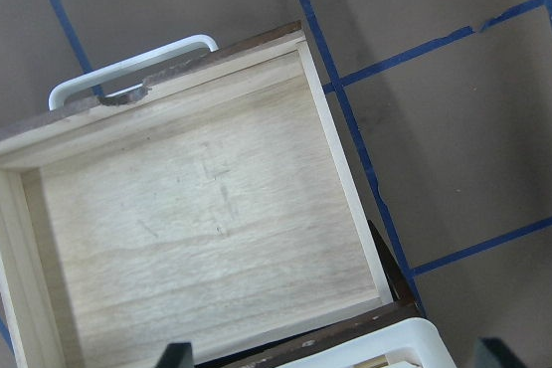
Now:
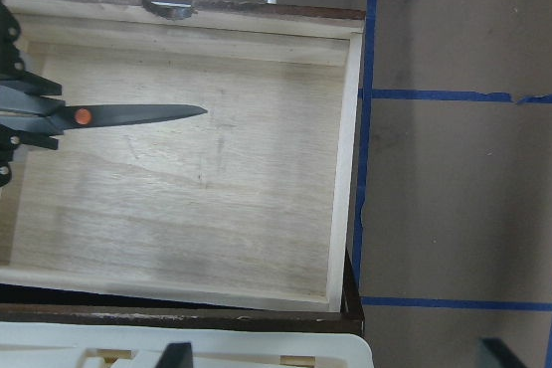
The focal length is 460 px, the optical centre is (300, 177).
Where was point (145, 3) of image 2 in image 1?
[103, 100]
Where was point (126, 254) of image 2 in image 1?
[184, 324]
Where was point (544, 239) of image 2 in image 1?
out of view
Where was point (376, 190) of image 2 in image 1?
[384, 167]
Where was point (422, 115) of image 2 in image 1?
[396, 82]
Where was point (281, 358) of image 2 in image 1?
[355, 367]
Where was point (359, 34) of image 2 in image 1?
[303, 41]
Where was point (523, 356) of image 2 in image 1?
out of view
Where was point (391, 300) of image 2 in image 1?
[442, 261]
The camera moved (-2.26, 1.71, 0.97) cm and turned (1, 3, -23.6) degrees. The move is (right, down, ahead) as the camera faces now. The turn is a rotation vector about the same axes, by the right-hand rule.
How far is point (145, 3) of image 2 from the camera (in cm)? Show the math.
In image 1: (103, 100)
Lens distortion: small
Corrected for the turn = (103, 100) rotated by (-1, -3, 23.6) degrees = (122, 28)
Disparity in y = 28 − 3 = 25 px
Pixels from centre = 28 − 177 = -149 px
Depth = (focal length × move down − pixels from centre × move ahead) ÷ disparity = (460 × 1.71 − (-149) × 0.97) ÷ 25 = (786.6 − (-144.53)) ÷ 25 = 931.13 ÷ 25 = 37.2 cm
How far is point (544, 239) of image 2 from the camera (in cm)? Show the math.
In image 1: out of view, so can't triangulate
Depth by eye ≈ 52.3 cm
